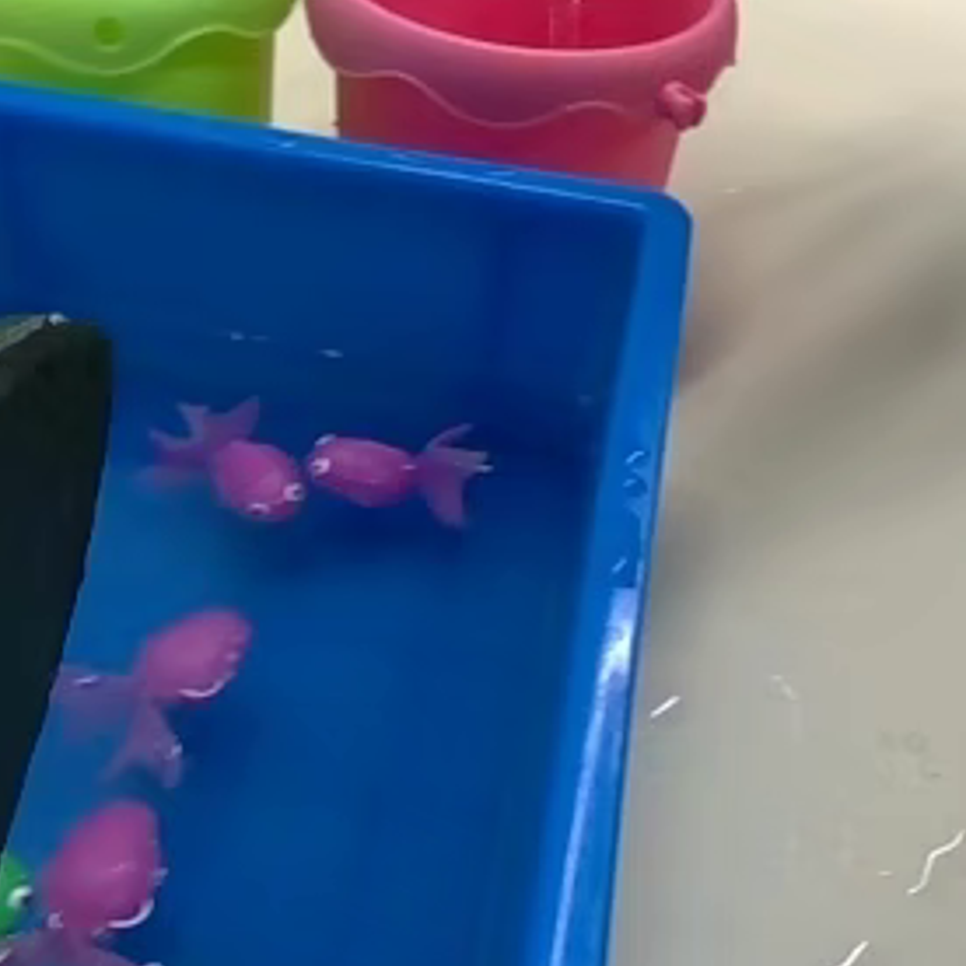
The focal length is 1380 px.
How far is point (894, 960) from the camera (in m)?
0.238
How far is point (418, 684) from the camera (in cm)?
25.7
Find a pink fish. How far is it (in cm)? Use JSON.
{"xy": [372, 474], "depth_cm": 29.5}
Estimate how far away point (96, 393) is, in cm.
9.7
